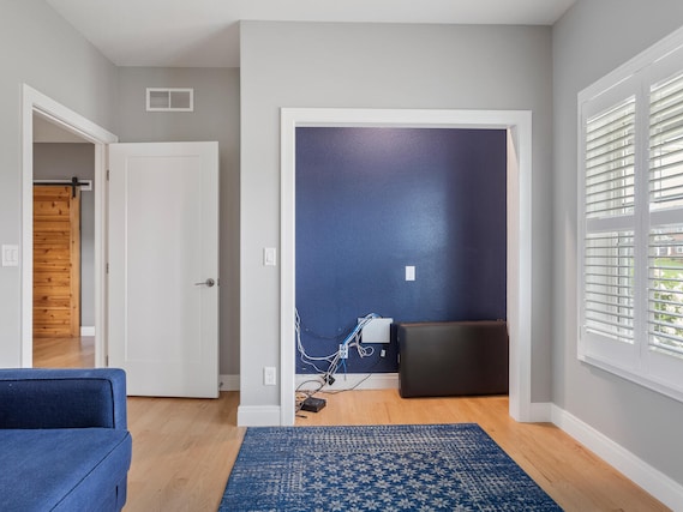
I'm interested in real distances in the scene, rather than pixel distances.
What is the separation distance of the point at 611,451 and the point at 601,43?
225cm

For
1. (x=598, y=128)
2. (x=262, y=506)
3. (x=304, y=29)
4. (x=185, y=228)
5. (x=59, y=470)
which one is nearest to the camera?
(x=59, y=470)

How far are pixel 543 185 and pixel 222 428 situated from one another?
2.68 meters

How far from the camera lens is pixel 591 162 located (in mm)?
2563

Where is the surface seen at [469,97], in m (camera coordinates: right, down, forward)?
(0.87, -1.07, 2.99)

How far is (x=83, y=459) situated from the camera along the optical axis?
1.40 m

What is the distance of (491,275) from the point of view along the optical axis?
3.88m

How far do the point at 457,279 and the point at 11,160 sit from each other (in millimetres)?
3233

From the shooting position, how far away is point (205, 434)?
2.77m

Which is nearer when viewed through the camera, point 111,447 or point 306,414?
point 111,447

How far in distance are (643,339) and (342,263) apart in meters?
2.25

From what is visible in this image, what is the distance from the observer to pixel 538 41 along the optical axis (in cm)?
302

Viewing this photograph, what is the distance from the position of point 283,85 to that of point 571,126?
1.87 meters

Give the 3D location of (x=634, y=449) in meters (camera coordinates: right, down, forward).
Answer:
(1.47, 0.97, 2.21)

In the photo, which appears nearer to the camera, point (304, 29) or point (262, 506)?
point (262, 506)

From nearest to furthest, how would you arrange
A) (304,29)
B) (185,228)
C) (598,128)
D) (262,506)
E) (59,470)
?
(59,470), (262,506), (598,128), (304,29), (185,228)

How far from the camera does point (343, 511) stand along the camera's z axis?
6.26 ft

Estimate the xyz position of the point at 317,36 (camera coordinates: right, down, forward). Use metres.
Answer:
(-0.16, -1.46, 2.94)

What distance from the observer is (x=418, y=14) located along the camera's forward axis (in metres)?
2.86

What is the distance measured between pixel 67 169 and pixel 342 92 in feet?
16.0

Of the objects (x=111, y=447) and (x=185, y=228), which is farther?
(x=185, y=228)

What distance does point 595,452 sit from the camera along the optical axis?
249 cm

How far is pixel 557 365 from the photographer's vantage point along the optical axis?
2.95m
